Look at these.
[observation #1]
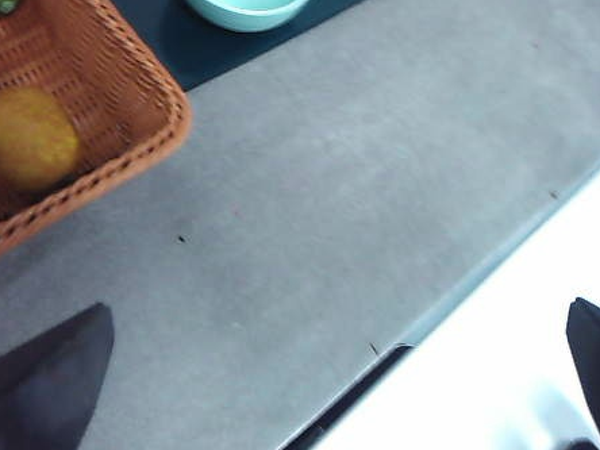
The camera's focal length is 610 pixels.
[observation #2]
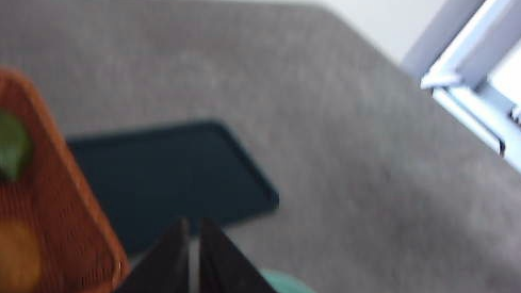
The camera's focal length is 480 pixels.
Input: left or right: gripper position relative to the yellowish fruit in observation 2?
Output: right
